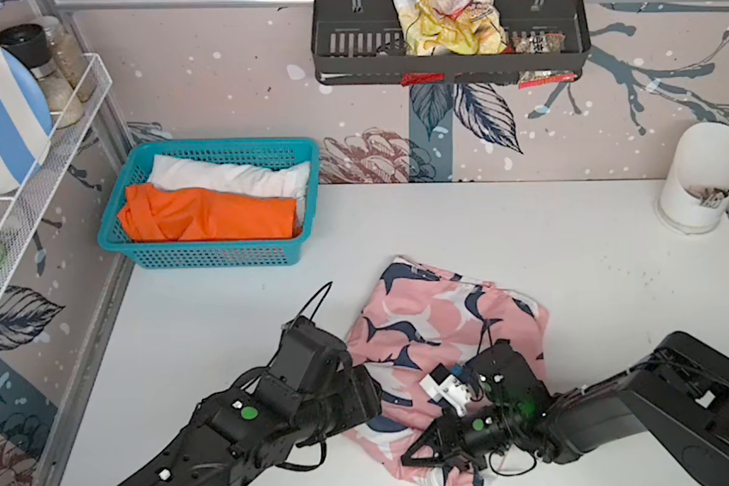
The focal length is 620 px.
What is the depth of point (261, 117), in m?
1.159
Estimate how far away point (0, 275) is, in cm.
70.6
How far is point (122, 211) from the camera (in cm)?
107.6
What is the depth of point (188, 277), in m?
1.096
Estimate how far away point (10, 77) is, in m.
0.789
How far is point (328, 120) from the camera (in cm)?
118.2
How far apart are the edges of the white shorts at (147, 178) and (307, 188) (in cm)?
30.2
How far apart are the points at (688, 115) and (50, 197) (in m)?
1.088
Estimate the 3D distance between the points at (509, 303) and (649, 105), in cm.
48.3
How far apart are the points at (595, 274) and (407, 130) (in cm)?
44.1
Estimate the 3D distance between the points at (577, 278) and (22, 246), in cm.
83.5
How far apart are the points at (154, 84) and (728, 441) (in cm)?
103.3
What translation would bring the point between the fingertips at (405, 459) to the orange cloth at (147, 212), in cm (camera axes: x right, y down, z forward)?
-45.0, -35.7, 20.7
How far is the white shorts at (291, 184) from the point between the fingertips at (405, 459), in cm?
53.2
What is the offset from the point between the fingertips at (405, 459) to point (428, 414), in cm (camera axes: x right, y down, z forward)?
3.4, -5.1, 4.4
